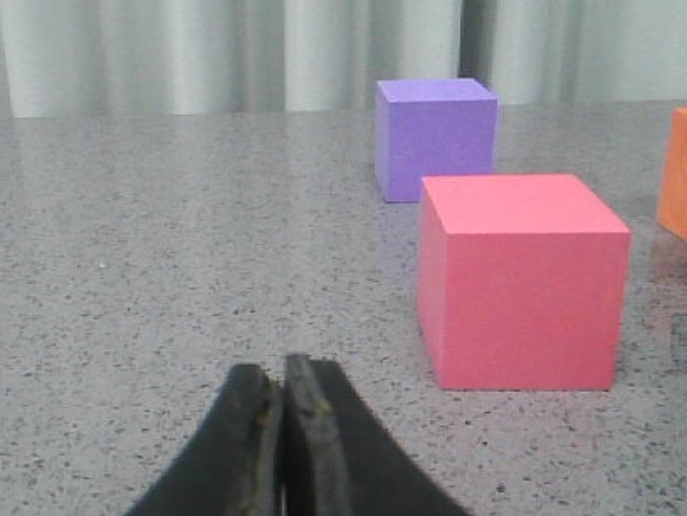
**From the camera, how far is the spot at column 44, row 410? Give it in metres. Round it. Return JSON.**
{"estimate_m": 0.28}

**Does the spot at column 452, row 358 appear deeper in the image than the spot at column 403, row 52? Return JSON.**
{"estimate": false}

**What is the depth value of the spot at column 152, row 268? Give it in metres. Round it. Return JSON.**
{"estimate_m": 0.40}

